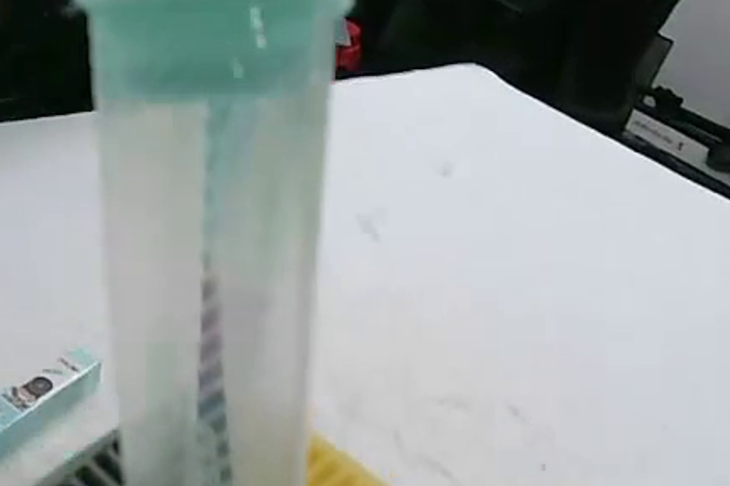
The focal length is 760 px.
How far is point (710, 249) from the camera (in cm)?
50.3
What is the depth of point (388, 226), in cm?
47.4
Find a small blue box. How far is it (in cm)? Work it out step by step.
Pixel: (14, 414)
Edge pixels: (22, 385), (46, 422)
Size in the image = √((46 − 22)² + (422 − 385)²) = 44 px
Physical size ≈ 1.8 cm
Depth = focal length × physical size ÷ size in the image = 760 × 1.8 ÷ 44 = 31.1 cm
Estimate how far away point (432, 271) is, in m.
0.44
